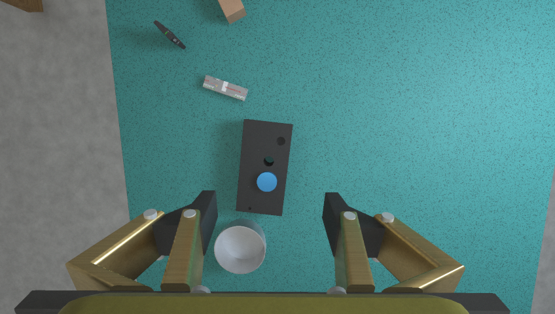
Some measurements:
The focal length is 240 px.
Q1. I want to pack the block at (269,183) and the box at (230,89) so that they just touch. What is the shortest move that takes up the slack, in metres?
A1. 0.032

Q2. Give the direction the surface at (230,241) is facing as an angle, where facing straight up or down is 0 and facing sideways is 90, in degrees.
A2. 0

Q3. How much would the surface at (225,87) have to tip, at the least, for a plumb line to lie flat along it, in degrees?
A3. 90

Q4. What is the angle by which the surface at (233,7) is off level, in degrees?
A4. 0

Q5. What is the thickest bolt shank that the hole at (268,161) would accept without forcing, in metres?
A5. 0.018

